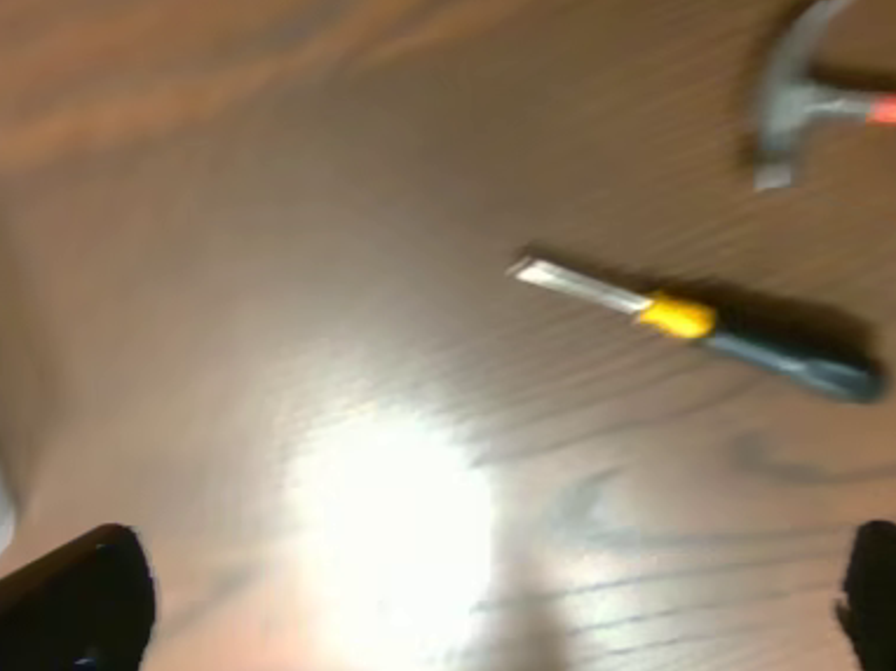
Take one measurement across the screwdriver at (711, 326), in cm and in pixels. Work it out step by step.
Real size ≈ 14.4 cm
Endpoints: (526, 257), (884, 391)
Size in the image = √((884 - 526)² + (391 - 257)²) = 382 px
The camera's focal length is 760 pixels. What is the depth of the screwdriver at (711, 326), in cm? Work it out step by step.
Distance from the camera = focal length · real size / size in the image = 760 · 14.4 / 382 = 28.6 cm
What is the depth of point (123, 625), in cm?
8.9
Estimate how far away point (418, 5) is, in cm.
26.4
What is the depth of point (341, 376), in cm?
30.3
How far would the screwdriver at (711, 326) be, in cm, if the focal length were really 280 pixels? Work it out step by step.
Distance from the camera = focal length · real size / size in the image = 280 · 14.4 / 382 = 10.6 cm
